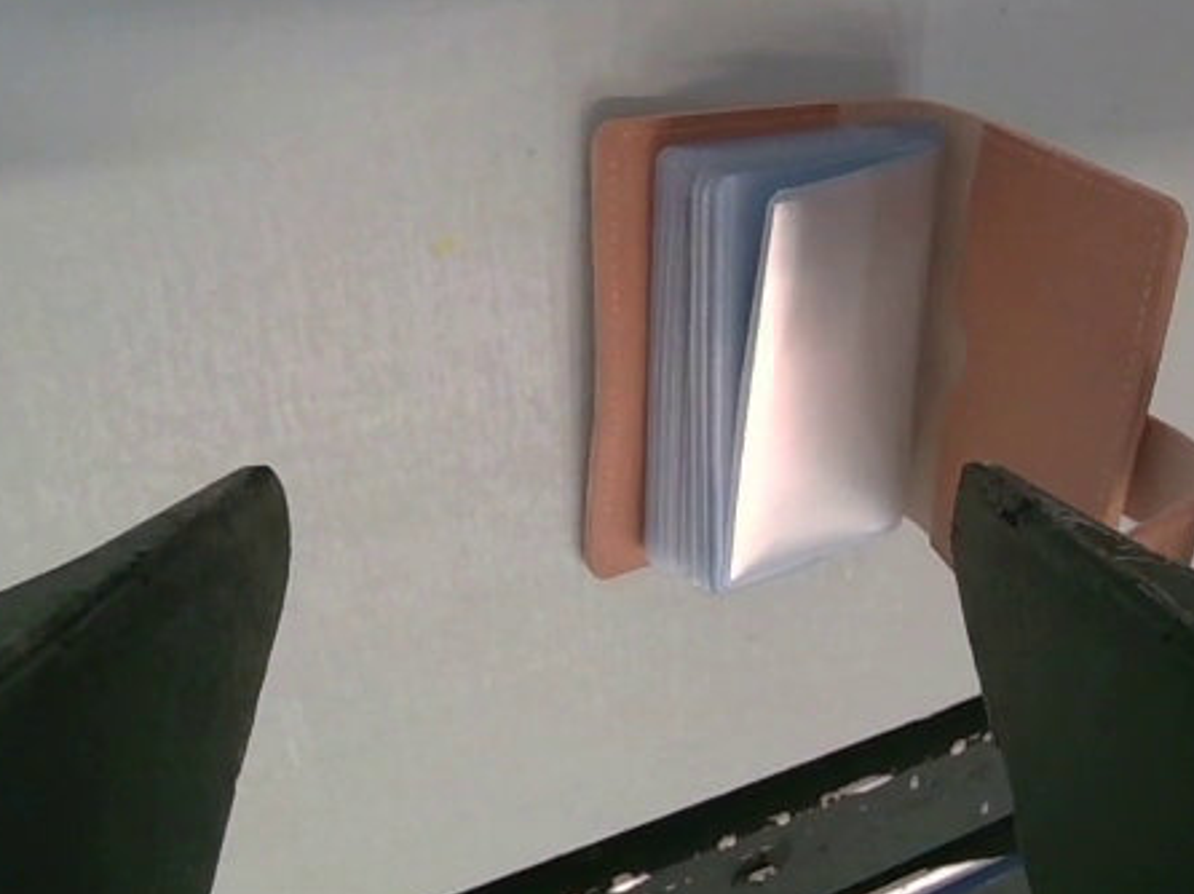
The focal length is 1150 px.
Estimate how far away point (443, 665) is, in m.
0.26
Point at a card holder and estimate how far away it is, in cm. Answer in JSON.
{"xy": [887, 277], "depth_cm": 24.1}
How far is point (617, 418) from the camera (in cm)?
25.1
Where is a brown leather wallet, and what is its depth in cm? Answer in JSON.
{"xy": [1061, 236], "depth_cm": 22.0}
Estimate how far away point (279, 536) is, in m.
0.15
